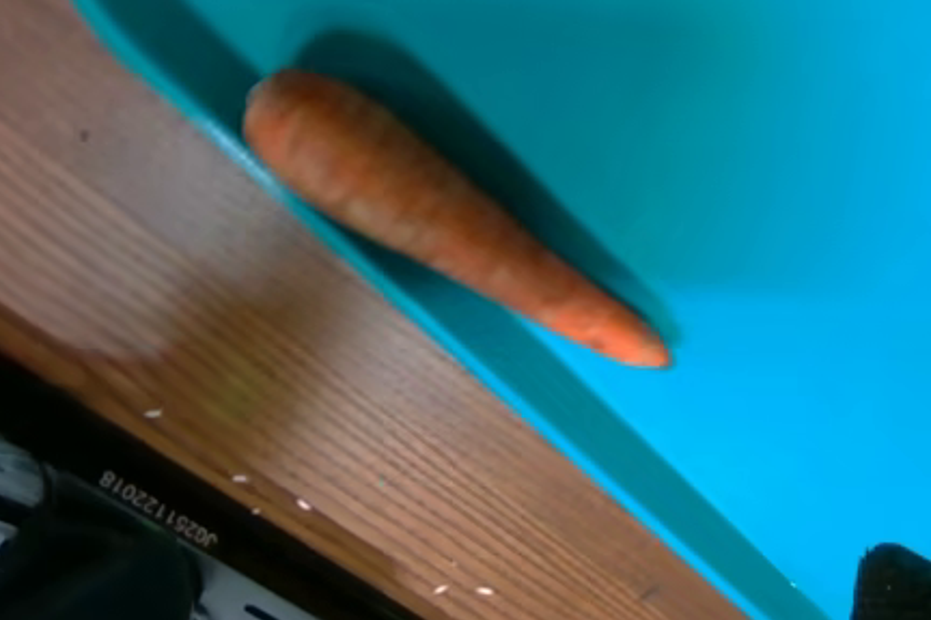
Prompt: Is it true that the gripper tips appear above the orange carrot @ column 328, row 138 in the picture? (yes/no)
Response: No.

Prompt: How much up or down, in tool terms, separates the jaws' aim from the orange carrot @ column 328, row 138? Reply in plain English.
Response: In the wrist view, the vertical jog that puts the tool tip in line with the orange carrot @ column 328, row 138 is 4.1 centimeters up.

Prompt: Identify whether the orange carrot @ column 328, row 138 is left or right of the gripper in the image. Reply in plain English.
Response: To center on the orange carrot @ column 328, row 138, the arm must translate left.

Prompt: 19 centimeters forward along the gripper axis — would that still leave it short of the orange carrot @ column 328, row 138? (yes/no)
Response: no

